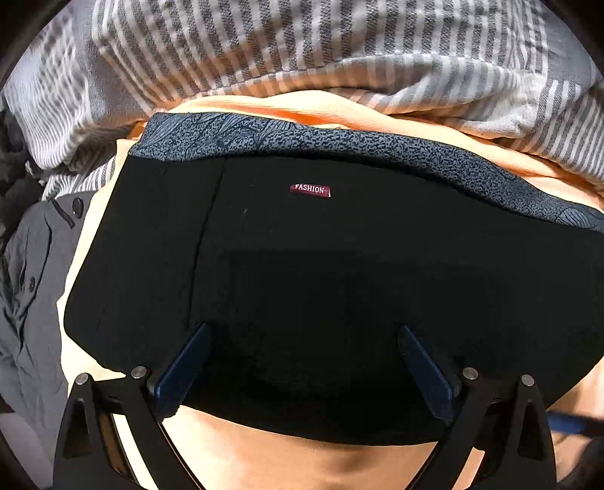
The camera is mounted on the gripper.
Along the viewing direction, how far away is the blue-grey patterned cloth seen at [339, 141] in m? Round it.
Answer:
0.16
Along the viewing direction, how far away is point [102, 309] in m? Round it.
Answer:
0.14
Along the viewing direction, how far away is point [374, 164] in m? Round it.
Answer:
0.16
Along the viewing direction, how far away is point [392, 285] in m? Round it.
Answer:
0.14
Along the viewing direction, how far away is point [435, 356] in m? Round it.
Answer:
0.08
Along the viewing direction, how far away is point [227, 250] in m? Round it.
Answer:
0.15
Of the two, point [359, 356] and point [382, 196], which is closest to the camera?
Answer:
point [359, 356]
